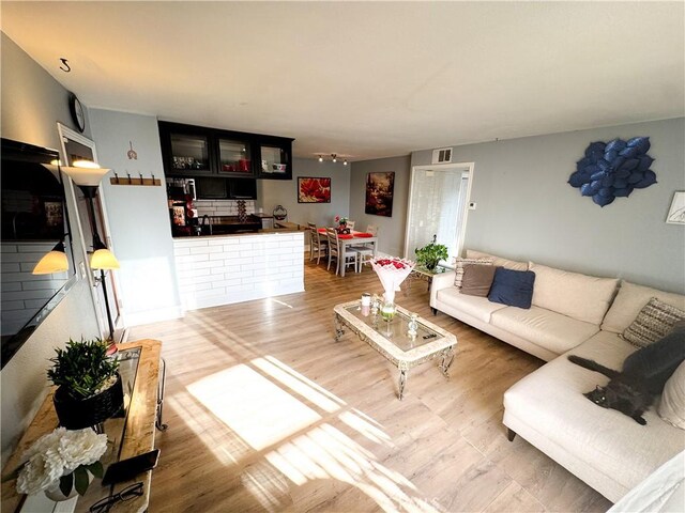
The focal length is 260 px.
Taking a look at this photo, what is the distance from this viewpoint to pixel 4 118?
1.20 metres

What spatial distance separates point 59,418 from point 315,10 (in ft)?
6.48

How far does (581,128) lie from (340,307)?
3.26 meters

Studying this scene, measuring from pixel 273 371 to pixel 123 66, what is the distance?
252cm

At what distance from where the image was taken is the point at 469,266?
3311 mm

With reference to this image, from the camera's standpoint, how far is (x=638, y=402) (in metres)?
1.53

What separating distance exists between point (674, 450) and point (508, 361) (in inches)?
54.2

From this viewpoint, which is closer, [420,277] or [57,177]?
[57,177]

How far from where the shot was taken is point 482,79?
172 centimetres

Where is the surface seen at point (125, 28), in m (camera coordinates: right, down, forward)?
(-1.03, -1.08, 1.24)

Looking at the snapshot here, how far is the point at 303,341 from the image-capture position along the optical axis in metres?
2.93

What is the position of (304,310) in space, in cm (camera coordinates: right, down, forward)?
(-53, 76, 369)

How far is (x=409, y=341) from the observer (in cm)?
225

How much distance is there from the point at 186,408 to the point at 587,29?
3.29m

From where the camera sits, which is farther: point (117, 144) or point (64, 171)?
point (117, 144)

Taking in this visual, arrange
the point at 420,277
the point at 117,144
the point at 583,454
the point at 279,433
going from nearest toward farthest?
the point at 583,454, the point at 279,433, the point at 117,144, the point at 420,277

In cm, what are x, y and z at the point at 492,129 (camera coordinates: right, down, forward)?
(175, -148, 305)

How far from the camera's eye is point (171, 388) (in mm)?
2219

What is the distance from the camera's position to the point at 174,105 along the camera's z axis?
8.08 ft

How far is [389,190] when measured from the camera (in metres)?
6.04

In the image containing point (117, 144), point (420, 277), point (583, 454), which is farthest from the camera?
point (420, 277)

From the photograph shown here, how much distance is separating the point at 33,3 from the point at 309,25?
112cm

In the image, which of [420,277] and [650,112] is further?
[420,277]
